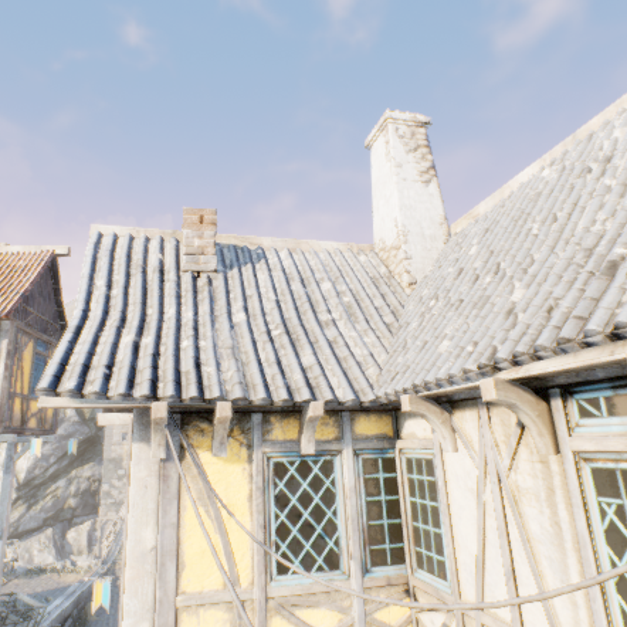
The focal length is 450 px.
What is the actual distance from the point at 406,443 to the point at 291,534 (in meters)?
1.64

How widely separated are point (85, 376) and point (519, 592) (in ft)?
14.1

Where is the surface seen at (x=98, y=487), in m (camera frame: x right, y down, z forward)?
(-21.29, 17.14, 42.72)

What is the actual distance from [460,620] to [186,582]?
2.64 meters

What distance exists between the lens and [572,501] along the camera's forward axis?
3.34 m

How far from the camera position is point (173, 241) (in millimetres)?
7369

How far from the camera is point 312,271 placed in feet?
25.0

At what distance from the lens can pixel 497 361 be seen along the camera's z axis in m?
3.48

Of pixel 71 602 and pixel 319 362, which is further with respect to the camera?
pixel 71 602

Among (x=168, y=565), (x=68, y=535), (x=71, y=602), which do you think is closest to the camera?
(x=168, y=565)

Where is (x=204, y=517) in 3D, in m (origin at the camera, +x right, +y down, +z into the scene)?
(-1.17, 2.16, 4.74)

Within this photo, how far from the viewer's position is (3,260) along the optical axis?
13694 mm

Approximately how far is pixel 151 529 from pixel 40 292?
12.0m

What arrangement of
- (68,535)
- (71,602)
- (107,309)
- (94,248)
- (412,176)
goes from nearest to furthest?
(107,309) < (94,248) < (412,176) < (71,602) < (68,535)

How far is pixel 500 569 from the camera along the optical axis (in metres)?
4.01

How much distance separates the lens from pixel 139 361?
4.83m

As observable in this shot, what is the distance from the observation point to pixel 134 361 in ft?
15.6

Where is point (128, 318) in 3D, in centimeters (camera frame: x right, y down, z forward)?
(-236, 6, 551)

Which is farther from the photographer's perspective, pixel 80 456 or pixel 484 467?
pixel 80 456

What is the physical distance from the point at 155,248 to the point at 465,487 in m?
5.44

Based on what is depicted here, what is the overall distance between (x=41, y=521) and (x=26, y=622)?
1167 inches

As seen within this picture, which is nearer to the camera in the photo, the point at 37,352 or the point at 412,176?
the point at 412,176

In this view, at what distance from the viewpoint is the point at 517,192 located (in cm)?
656
